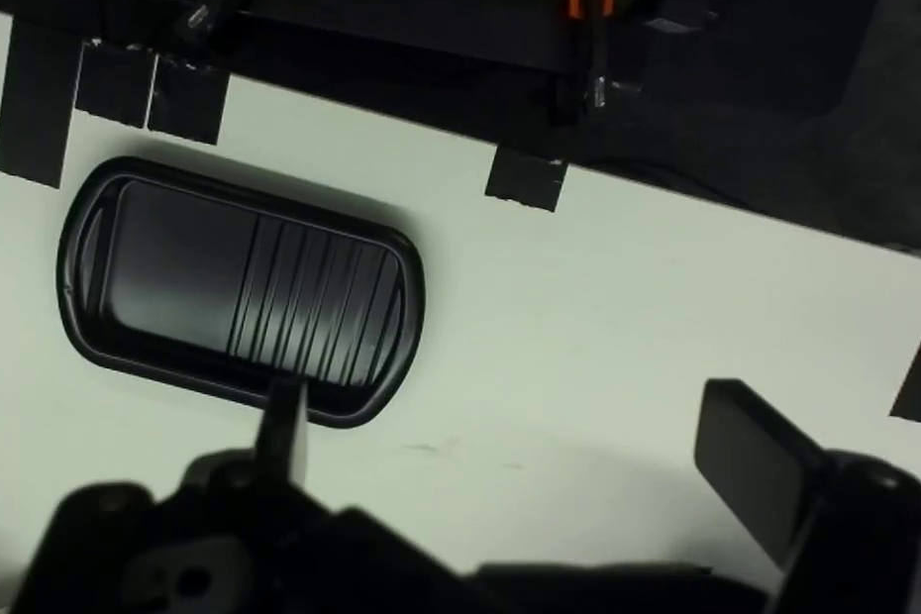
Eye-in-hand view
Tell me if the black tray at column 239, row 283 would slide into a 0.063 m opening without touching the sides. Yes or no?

no

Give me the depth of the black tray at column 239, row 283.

roughly 21.0 in

